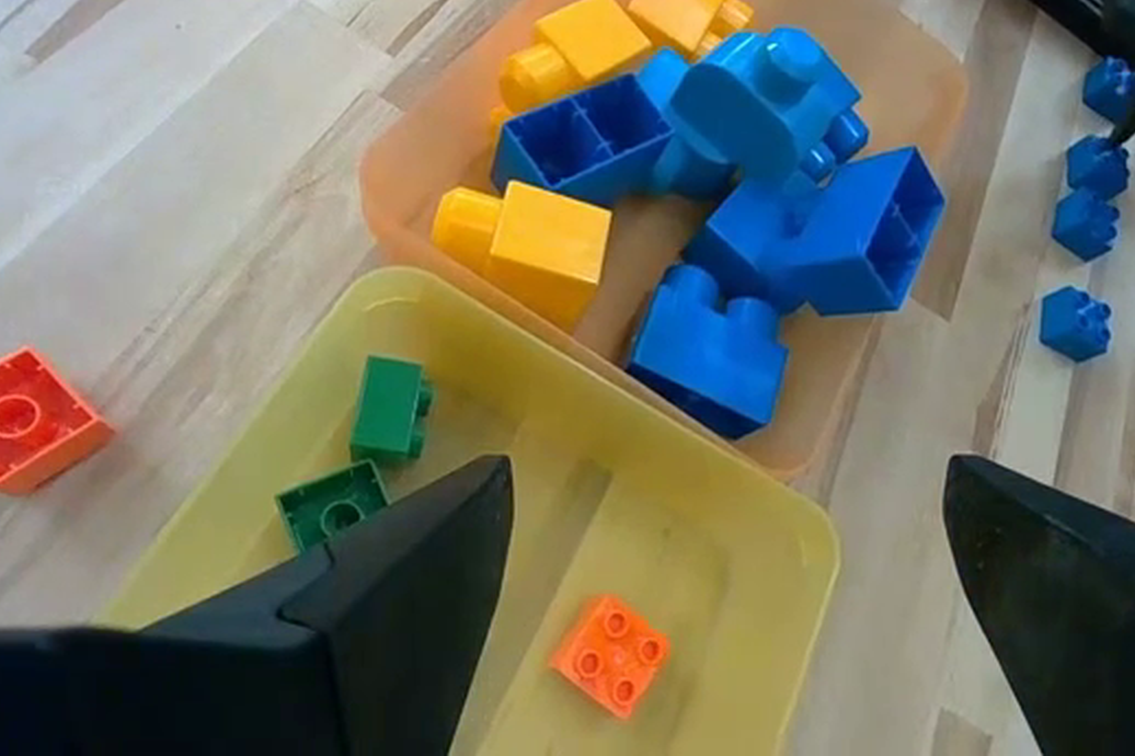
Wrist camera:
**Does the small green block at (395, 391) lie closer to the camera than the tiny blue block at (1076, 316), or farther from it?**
closer

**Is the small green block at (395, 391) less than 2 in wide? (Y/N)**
Y

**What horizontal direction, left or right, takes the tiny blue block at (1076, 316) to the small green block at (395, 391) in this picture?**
left

